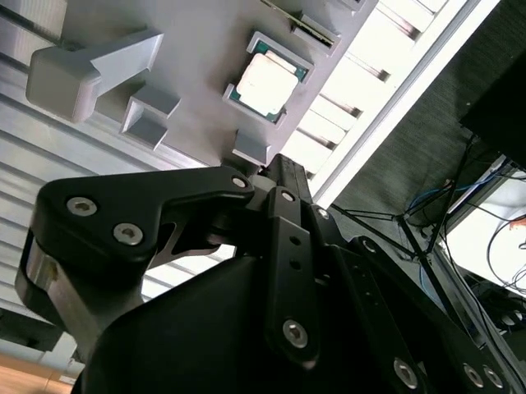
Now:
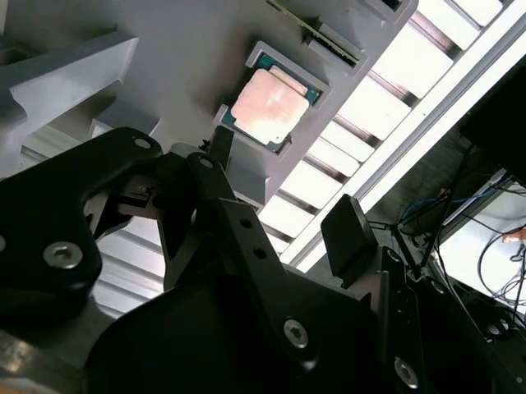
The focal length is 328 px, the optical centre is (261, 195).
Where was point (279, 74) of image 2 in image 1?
[273, 57]
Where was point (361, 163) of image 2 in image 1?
[346, 131]
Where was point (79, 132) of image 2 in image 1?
[116, 112]
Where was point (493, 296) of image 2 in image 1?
[504, 285]
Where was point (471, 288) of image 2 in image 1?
[482, 278]
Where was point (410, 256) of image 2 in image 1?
[418, 246]
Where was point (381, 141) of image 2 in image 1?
[361, 111]
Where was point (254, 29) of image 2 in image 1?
[252, 22]
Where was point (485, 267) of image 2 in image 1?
[494, 255]
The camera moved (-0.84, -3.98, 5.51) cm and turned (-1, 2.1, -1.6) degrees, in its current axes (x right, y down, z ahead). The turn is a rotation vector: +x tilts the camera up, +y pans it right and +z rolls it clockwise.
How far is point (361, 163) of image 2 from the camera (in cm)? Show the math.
Same point in image 1: (346, 131)
Lens distortion: small
With the camera's turn undone = (346, 131) rotated by (1, -2.1, 1.6) degrees = (335, 128)
Shift in y = 128 - 163 = -35 px
Pixels from centre = 128 - 195 = -67 px
Depth = (focal length * move down - pixels from centre * move ahead) / shift = (328 * (-3.98) - (-67) * 5.51) / (-35) = (-1305.44 - (-369.17)) / (-35) = -936.27 / (-35) = 26.8 cm
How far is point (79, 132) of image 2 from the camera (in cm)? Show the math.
Same point in image 1: (116, 112)
Lens distortion: small
With the camera's turn undone = (116, 112) rotated by (1, -2.1, 1.6) degrees = (103, 100)
Shift in y = 100 - 132 = -32 px
Pixels from centre = 100 - 195 = -95 px
Depth = (focal length * move down - pixels from centre * move ahead) / shift = (328 * (-3.98) - (-95) * 5.51) / (-32) = (-1305.44 - (-523.45)) / (-32) = -781.99 / (-32) = 24.4 cm
